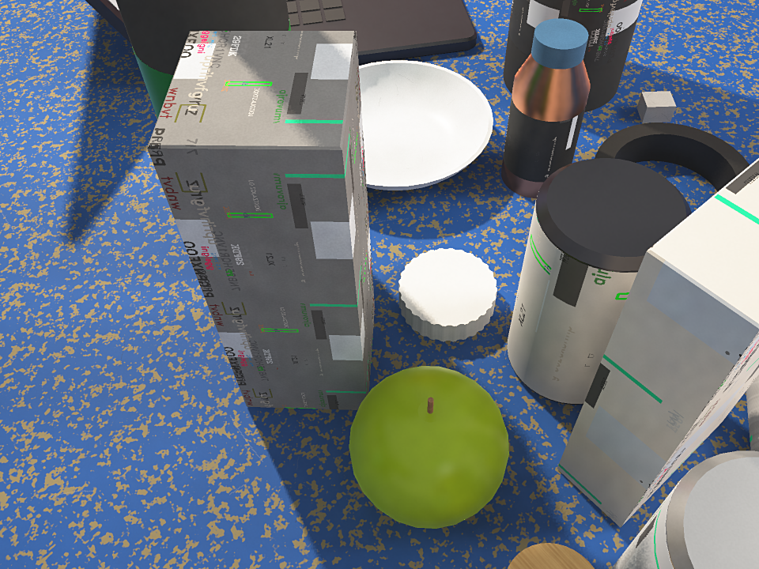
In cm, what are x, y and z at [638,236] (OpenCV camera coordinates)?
(10.6, -2.0, 29.3)

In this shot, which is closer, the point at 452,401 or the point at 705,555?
the point at 705,555

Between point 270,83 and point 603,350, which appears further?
point 603,350

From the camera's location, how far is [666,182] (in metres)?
0.31

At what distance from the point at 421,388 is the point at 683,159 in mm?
285

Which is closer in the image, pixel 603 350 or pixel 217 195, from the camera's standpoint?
pixel 217 195

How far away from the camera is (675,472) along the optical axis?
0.36 m

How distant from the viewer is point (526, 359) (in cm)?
36.9

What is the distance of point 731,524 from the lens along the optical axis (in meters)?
0.22

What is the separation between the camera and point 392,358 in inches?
15.89

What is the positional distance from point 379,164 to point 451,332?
0.488ft

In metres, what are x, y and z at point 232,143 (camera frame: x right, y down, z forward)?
(-0.049, -0.047, 0.239)

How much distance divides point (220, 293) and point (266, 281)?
0.91 inches

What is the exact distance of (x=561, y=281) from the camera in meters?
0.31

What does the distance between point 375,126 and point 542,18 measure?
5.31 inches

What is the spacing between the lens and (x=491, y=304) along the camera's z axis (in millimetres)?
404

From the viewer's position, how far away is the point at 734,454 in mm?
237
